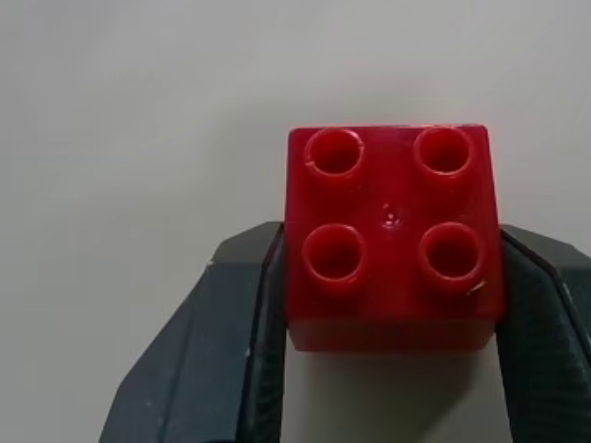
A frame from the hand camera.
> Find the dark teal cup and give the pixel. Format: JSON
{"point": null}
> Find out if the red block at (392,237) is farther than 20 centimeters from the camera
Format: JSON
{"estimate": false}
> How far into the scene is point (511,305), counting from the camera (cm)? No need to be exact. Format: JSON
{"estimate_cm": 9}
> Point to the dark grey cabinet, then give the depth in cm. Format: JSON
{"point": null, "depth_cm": null}
> How far does the camera sit from point (408,267) (cm)? No need to be exact. Format: JSON
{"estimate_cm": 9}
